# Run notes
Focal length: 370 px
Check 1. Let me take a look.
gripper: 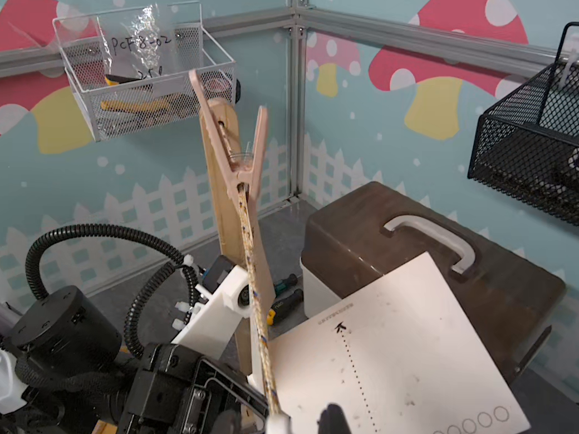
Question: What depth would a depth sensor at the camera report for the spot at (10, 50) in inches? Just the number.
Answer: 22.0

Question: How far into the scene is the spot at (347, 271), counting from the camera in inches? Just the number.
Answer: 21.2

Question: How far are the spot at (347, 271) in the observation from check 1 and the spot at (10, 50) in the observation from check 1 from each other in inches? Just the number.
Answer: 23.5

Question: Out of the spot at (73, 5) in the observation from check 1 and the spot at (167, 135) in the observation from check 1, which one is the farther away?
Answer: spot at (167, 135) in the observation from check 1

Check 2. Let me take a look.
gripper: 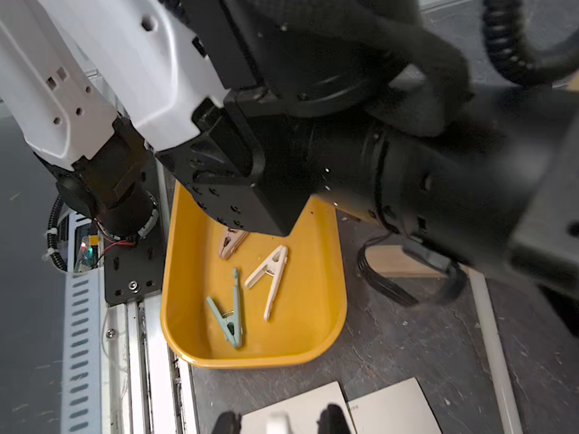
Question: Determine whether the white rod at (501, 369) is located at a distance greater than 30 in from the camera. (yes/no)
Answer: No.

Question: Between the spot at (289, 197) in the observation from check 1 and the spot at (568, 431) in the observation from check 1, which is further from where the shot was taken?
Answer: spot at (289, 197) in the observation from check 1

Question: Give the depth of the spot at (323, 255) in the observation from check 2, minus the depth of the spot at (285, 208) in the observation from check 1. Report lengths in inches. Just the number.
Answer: -22.6

